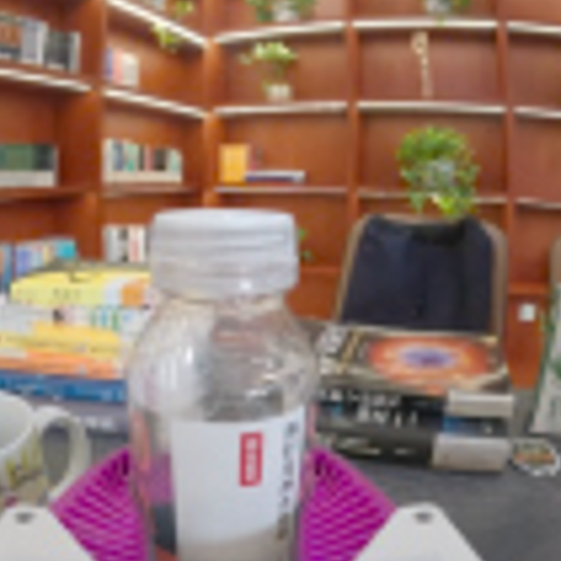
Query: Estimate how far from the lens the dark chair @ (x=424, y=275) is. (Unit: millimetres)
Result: about 941 mm
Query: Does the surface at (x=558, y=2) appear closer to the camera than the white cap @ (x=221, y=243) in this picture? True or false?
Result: false
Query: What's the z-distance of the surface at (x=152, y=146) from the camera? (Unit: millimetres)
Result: about 2327 mm
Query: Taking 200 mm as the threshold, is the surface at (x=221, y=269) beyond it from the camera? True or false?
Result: false
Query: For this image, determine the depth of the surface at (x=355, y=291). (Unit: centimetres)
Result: about 99.0 cm
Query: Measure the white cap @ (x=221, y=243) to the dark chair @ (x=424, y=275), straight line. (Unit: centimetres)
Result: about 89.2 cm
